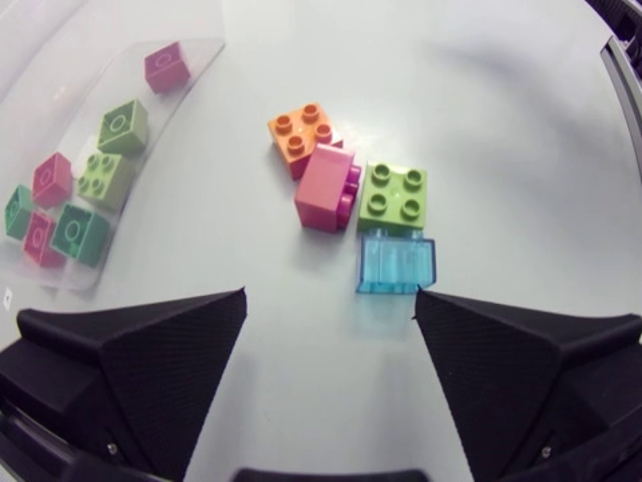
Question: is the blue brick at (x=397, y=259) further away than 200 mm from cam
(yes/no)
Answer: No.

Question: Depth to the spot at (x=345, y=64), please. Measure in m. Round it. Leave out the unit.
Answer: 0.19

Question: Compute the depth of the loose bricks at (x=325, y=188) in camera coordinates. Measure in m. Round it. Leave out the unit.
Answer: 0.13

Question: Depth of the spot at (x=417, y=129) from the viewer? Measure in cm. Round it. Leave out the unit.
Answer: 17

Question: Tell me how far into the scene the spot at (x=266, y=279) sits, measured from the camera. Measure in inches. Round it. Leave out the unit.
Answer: 6

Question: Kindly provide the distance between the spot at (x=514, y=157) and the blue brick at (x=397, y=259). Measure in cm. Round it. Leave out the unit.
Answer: 12

